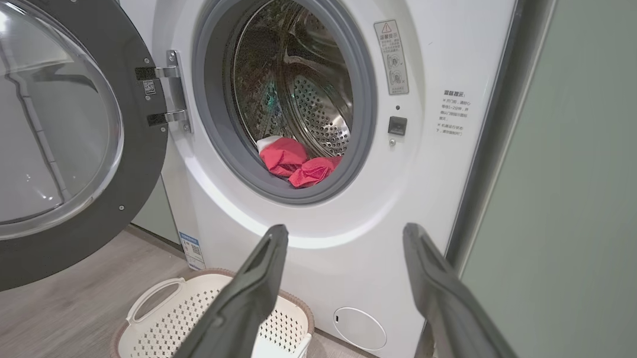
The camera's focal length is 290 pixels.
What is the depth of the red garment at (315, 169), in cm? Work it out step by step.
True size: about 9.7 cm
Opposite edges: (293, 185), (334, 157)
Size in the image = sqrt((334 - 293)^2 + (185 - 157)^2) = 50 px
Depth = focal length * true size / size in the image = 290 * 9.7 / 50 = 56.3 cm
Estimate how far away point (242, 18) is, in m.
0.457
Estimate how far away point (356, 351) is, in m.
0.649
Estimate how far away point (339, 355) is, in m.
0.637
